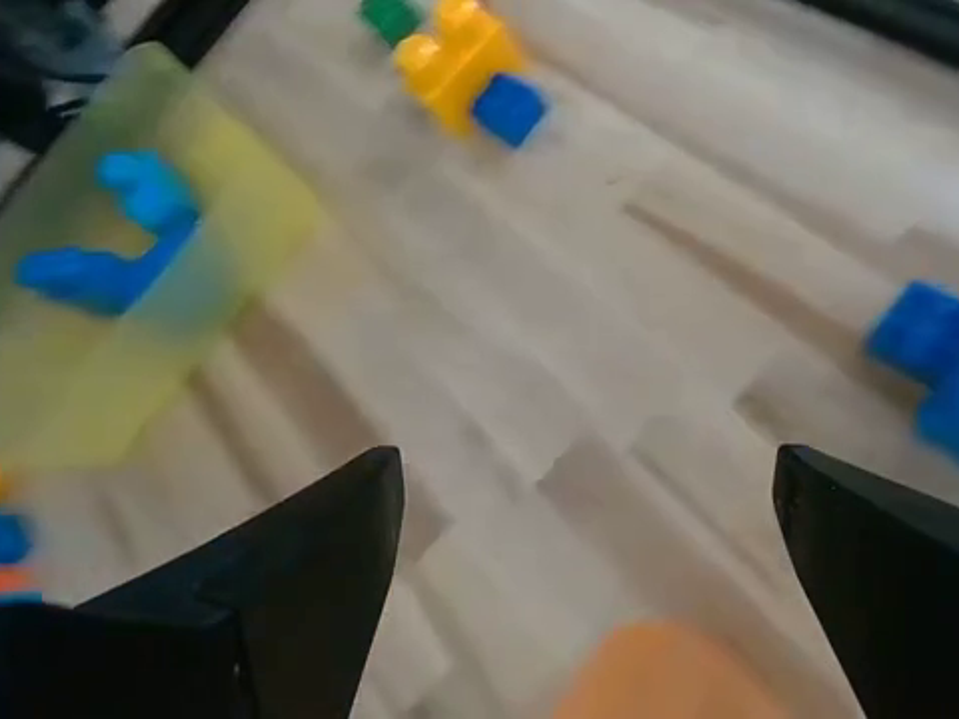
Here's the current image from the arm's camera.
Would you need to slide right to line up with the big blue brick at x=928, y=336? Return JSON.
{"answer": true}
What move in the plane perpendicular to the gripper's axis makes the tool tip face the blue block at x=510, y=106 head-on in metres? Return JSON. Use signs: + is right and down.
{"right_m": -0.025, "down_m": -0.063}
After going 0.13 metres forward, am I still short of the blue block at x=510, y=106? Return JSON.
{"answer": true}
